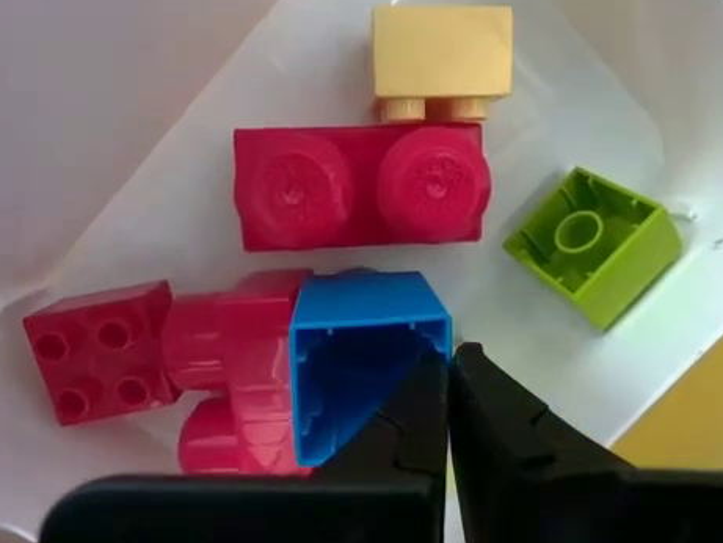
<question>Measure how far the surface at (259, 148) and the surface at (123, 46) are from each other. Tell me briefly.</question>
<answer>Straight line: 33 mm.</answer>
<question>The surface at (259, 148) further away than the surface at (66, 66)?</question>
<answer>yes</answer>
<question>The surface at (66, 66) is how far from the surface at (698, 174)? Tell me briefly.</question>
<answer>160 mm or so.</answer>
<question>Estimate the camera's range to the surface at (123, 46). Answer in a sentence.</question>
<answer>I'd say 106 mm.</answer>
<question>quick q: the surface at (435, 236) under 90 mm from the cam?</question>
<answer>no</answer>
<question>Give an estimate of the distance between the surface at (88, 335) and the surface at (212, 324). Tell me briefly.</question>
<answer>Estimated: 33 mm.</answer>
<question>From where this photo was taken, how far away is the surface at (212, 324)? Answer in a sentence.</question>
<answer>It's roughly 132 mm from the lens.</answer>
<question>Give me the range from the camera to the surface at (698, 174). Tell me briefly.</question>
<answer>143 mm from the camera.</answer>
